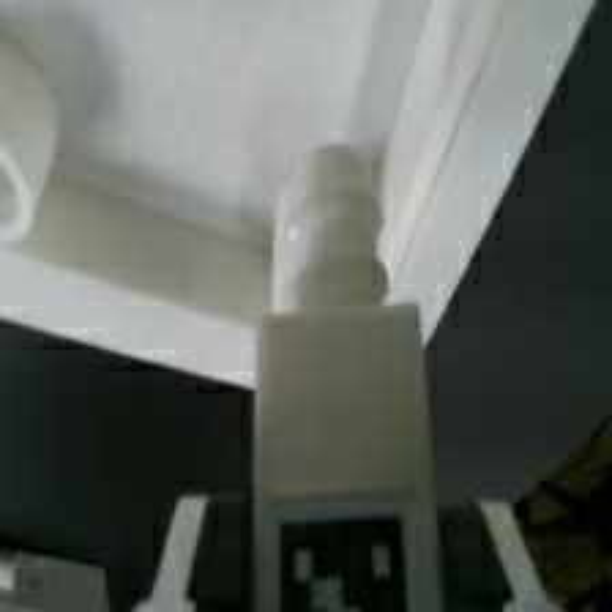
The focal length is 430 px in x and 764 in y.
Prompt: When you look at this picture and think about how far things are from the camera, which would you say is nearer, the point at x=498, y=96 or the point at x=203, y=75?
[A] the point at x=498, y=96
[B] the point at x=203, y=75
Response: [A]

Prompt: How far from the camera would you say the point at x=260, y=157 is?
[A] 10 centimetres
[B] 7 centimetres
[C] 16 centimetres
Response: [C]

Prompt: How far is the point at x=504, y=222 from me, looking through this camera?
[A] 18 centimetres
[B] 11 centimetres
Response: [A]

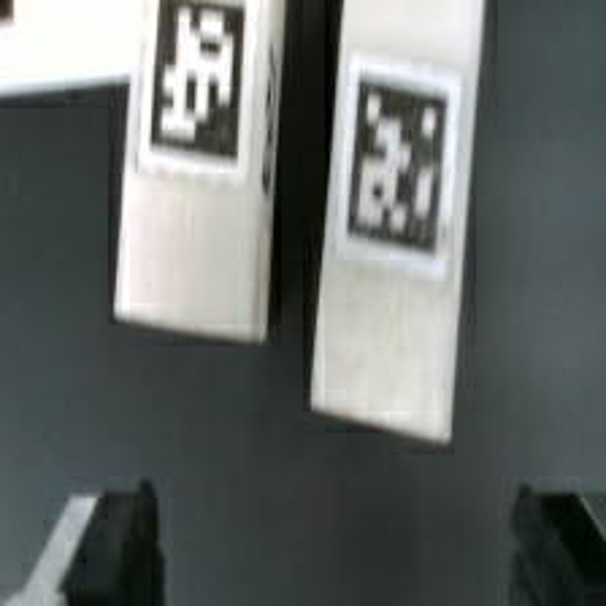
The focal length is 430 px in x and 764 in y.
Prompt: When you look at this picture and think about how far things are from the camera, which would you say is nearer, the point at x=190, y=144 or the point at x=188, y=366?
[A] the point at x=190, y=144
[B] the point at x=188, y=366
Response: [A]

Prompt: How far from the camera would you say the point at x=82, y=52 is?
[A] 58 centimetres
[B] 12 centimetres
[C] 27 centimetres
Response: [B]

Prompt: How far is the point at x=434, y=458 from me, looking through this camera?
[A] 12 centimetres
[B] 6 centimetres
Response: [A]

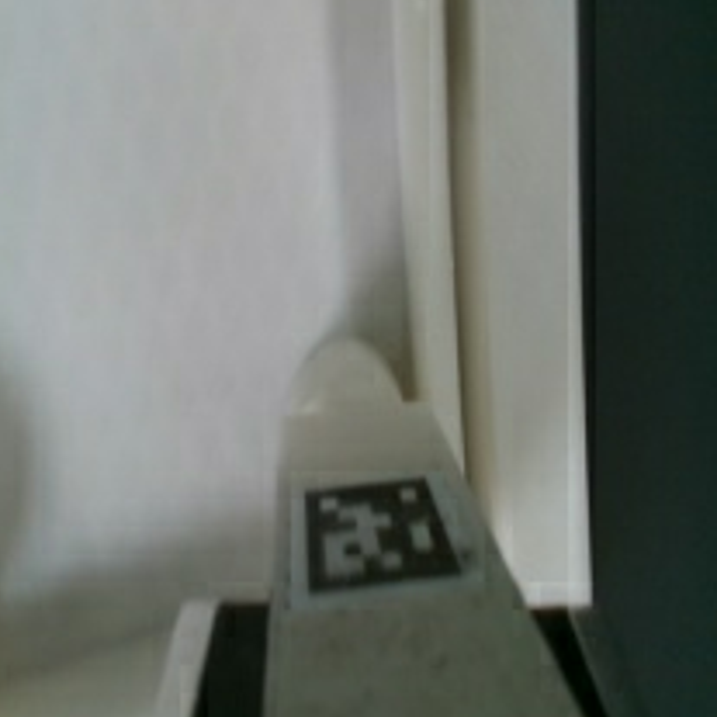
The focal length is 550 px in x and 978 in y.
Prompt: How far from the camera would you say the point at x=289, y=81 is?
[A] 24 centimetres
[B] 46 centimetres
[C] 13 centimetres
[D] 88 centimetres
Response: [C]

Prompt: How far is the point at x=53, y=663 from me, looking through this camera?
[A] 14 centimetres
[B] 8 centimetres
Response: [A]

